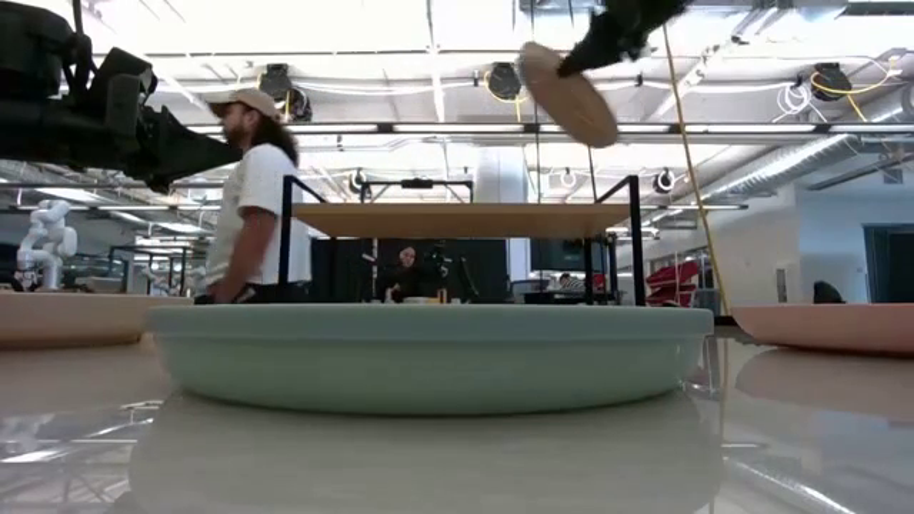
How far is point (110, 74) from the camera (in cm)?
36.4
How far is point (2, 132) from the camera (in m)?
0.388
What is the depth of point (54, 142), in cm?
40.2
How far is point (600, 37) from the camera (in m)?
0.517
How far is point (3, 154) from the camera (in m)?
0.402
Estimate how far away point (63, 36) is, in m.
0.428
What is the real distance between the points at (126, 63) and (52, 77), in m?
0.063
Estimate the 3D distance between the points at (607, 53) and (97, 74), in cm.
50.0
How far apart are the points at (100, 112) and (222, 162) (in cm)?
11.4
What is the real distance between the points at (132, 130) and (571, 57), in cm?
44.1
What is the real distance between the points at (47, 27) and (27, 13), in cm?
1.5
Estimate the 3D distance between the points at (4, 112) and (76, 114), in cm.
4.8
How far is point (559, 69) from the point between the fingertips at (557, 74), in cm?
0.8
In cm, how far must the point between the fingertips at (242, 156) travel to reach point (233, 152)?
1.1
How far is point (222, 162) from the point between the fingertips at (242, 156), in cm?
2.3
